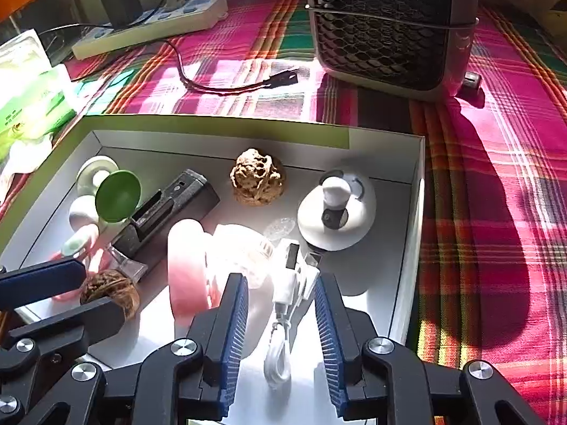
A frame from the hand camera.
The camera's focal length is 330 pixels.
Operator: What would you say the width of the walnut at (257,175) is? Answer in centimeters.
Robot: 2.8
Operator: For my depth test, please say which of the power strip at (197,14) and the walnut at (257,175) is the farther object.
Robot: power strip
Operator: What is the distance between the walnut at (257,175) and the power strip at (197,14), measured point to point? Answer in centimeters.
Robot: 30.6
